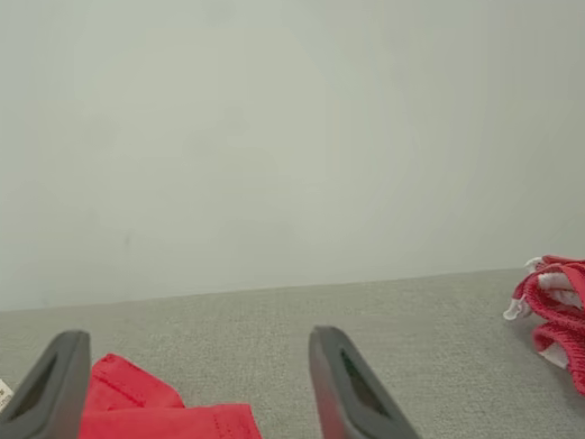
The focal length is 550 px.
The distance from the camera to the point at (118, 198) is 23.4 in.
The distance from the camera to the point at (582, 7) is 22.1 in.
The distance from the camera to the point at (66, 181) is 23.0 in.
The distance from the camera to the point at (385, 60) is 22.3 in.
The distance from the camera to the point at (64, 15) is 21.1 in.
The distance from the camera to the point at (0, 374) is 13.1 in.
